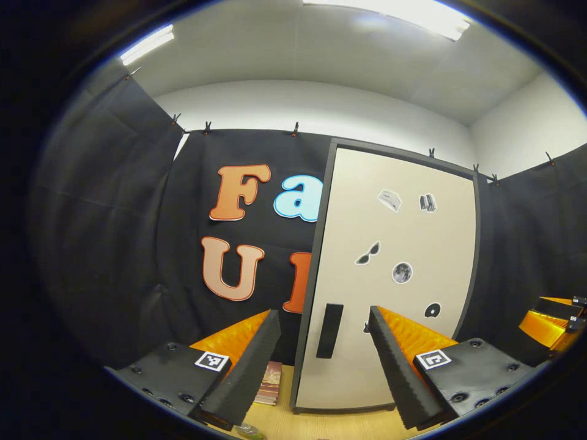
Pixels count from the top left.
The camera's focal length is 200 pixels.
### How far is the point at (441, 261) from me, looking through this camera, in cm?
31.4 centimeters

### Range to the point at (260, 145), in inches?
37.9 inches

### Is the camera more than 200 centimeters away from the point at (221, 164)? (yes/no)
no

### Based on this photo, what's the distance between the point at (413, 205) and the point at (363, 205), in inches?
4.3 inches

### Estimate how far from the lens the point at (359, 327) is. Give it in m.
0.313 meters

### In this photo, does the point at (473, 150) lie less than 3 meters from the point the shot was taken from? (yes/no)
yes

